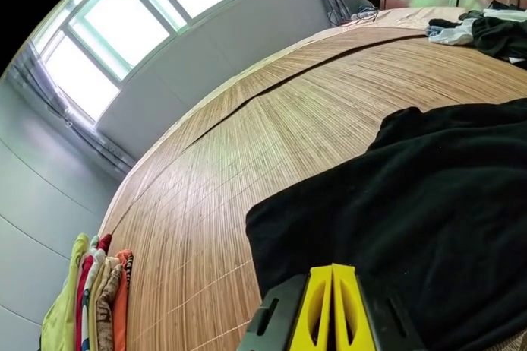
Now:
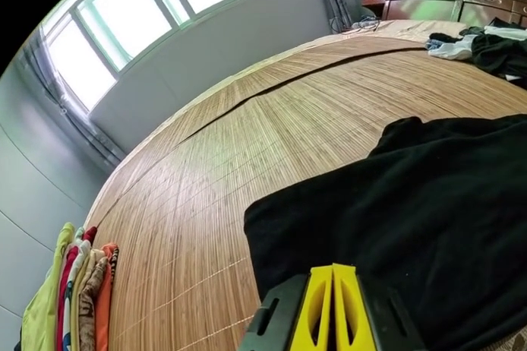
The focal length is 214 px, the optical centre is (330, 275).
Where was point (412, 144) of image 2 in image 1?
[411, 136]
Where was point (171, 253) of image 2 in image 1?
[182, 257]
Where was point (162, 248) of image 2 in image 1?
[173, 253]
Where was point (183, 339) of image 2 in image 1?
[194, 340]
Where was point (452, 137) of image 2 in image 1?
[453, 125]
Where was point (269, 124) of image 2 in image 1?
[271, 124]
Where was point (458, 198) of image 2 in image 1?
[459, 190]
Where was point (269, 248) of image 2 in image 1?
[270, 251]
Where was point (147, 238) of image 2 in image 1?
[159, 244]
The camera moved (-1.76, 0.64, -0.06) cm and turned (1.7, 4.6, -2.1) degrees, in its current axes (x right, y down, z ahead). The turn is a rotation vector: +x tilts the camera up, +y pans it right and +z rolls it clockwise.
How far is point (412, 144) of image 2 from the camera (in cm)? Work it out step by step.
In image 1: (411, 136)
Lens distortion: too large to triangulate
Depth by eye ~ 23.4 cm
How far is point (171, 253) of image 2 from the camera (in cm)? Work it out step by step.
In image 1: (182, 257)
Lens distortion: too large to triangulate
Depth by eye ~ 31.3 cm
